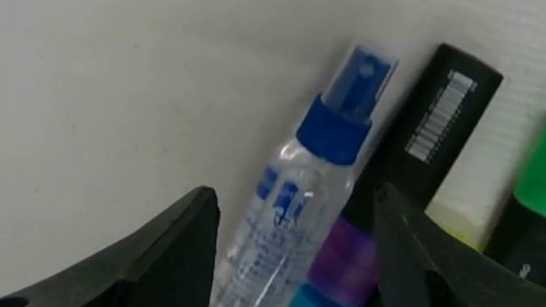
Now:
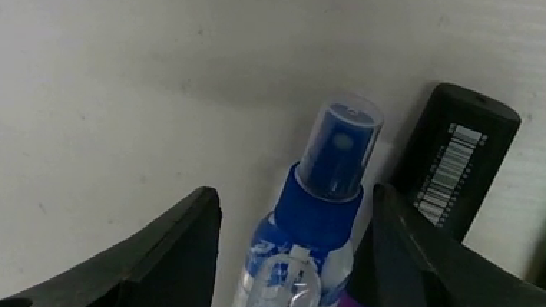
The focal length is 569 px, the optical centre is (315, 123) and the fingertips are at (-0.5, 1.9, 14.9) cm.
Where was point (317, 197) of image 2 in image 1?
[337, 114]
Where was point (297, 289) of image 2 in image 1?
[306, 197]
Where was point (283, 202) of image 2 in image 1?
[306, 122]
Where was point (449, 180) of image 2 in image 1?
[443, 117]
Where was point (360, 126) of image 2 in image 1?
[381, 61]
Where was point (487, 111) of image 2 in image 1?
[480, 63]
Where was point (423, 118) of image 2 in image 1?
[426, 71]
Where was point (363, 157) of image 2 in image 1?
[378, 89]
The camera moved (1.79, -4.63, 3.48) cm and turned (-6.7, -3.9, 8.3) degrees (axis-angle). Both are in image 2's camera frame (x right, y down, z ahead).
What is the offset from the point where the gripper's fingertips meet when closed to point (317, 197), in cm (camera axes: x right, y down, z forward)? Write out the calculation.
Same point in image 1: (337, 114)
Lens distortion: small
With the camera's turn undone = (337, 114) rotated by (6.7, 3.9, -8.3) degrees = (370, 41)
Shift in y = 41 - 197 = -156 px
Pixels from centre = 41 - 123 = -82 px
Depth = (focal length * move down - pixels from centre * move ahead) / shift = (569 * (-4.63) - (-82) * 3.48) / (-156) = (-2634.47 - (-285.36)) / (-156) = -2349.11 / (-156) = 15.1 cm
Right of the camera = (x - centre x) * depth / focal length = (317 - 315) * 15.1 / 569 = 0.1 cm
Down from the camera = (y - centre y) * depth / focal length = (197 - 123) * 15.1 / 569 = 2.0 cm
Offset = (right, down, depth) - fingertips = (0.1, 2.0, 15.1) - (-0.5, 1.9, 14.9) = (0.6, 0.1, 0.2) cm
Would closing now pinch that exact spot? yes
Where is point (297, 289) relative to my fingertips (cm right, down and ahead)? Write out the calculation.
Same point in image 1: (306, 197)
Lens distortion: small
With the camera's turn undone = (306, 197) rotated by (6.7, 3.9, -8.3) degrees = (350, 128)
Shift in y = 128 - 289 = -161 px
Pixels from centre = 128 - 123 = 5 px
Depth = (focal length * move down - pixels from centre * move ahead) / shift = (569 * (-4.63) - 5 * 3.48) / (-161) = (-2634.47 - 17.4) / (-161) = -2651.87 / (-161) = 16.5 cm
Right of the camera = (x - centre x) * depth / focal length = (297 - 315) * 16.5 / 569 = -0.5 cm
Down from the camera = (y - centre y) * depth / focal length = (289 - 123) * 16.5 / 569 = 4.8 cm
Offset = (right, down, depth) - fingertips = (-0.5, 4.8, 16.5) - (-0.5, 1.9, 14.9) = (0.0, 2.9, 1.6) cm
Would closing now pinch that exact spot? no
